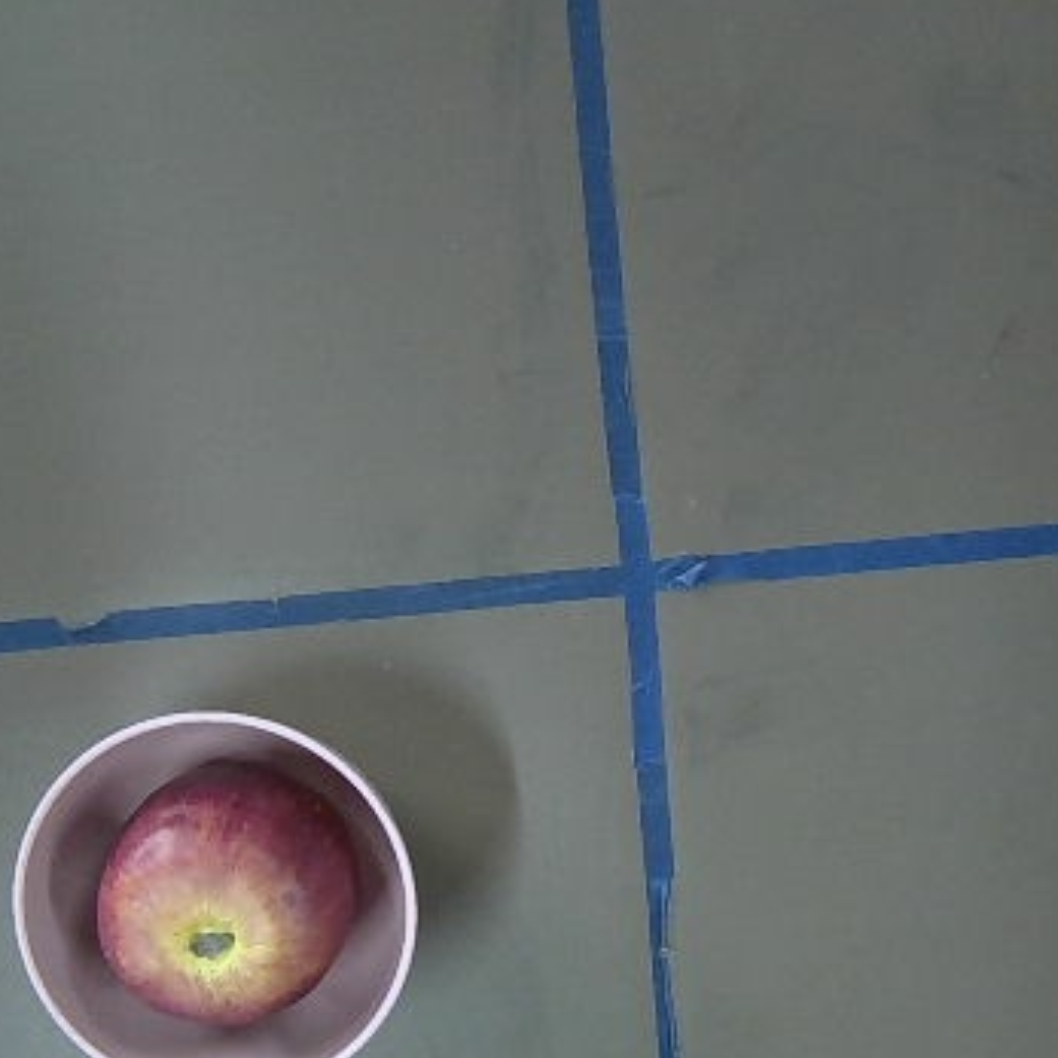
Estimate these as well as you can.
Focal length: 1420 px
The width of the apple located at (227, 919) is 72 mm.
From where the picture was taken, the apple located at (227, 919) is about 407 mm away.
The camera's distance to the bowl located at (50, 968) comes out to 429 mm.
